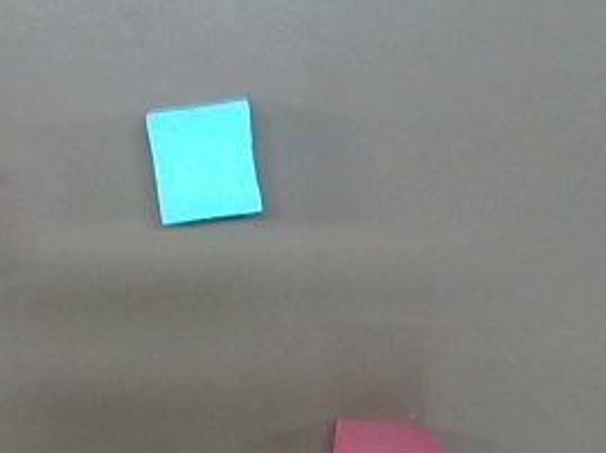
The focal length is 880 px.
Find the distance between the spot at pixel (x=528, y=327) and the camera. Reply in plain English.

Close to 58.3 centimetres.

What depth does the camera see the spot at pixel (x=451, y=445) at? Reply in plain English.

59.1 centimetres, roughly.

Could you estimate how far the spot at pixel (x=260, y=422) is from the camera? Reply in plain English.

57.3 centimetres or so.

